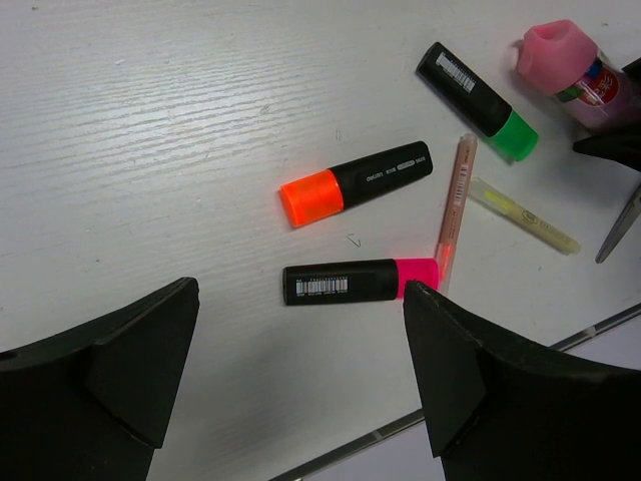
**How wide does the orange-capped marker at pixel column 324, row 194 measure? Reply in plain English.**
The real width of the orange-capped marker at pixel column 324, row 194 is roughly 0.025 m.

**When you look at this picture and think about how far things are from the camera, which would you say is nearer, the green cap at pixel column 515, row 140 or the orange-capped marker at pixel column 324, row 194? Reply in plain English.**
Weighing the green cap at pixel column 515, row 140 against the orange-capped marker at pixel column 324, row 194 for camera distance, the nearer is the orange-capped marker.

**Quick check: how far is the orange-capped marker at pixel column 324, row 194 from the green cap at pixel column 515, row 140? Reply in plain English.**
Going straight from the orange-capped marker at pixel column 324, row 194 to the green cap at pixel column 515, row 140 covers 0.154 m.

